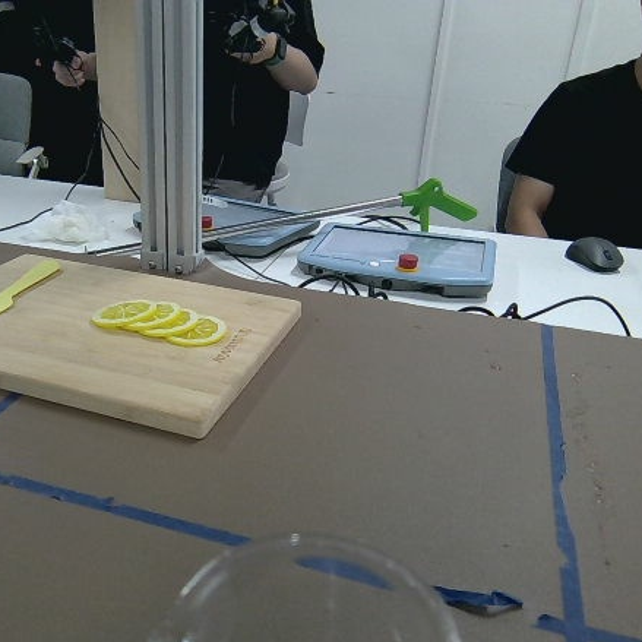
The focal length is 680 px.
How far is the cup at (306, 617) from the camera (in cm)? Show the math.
Real span ≈ 14.3 cm
Edges: (165, 617), (451, 617)
Apparent span = 451 - 165 = 286 px
Depth = focal length × real span / apparent span = 680 × 14.3 / 286 = 34.0 cm
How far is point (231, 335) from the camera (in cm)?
59.2
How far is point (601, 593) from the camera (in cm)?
36.4
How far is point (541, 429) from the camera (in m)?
0.508
